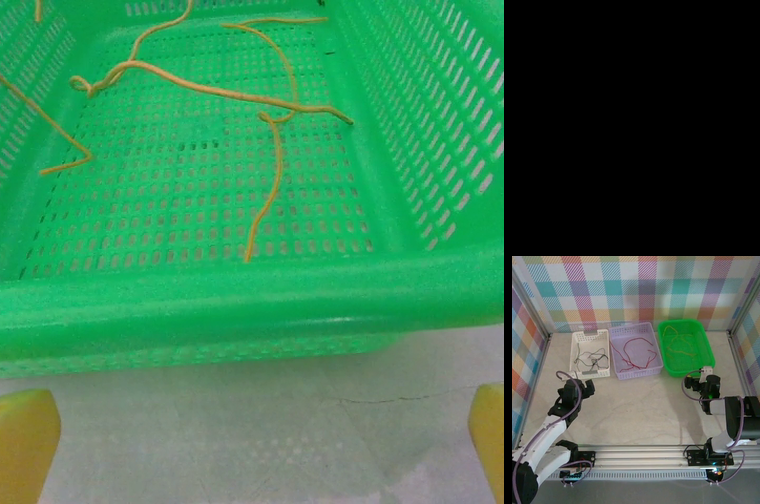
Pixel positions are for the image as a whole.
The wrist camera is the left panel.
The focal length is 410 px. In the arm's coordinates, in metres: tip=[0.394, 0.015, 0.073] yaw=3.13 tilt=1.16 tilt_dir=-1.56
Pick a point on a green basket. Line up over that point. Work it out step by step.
Green basket: at (241, 305)
Going straight down, the gripper lands at: (263, 409)
Gap right in the picture: about -0.001 m
Gap up in the picture: about 0.006 m
Picture right, in the arm's axes = (cos(yaw), sin(yaw)) = (cos(3.13), sin(3.13)) = (-1.000, 0.012)
Picture up, in the arm's axes = (-sin(yaw), cos(yaw)) = (-0.012, -1.000)
Move = gap right * picture right + gap up * picture up = -0.001 * (-1.000, 0.012) + 0.006 * (-0.012, -1.000) = (0.001, -0.006) m
Goal = tip + move = (0.394, 0.015) + (0.001, -0.006) = (0.395, 0.009) m
Length of the move = sqrt(0.001^2 + (-0.006)^2) = 0.006 m
Already lined up (within 0.02 m)? 0.006 < 0.02, so yes
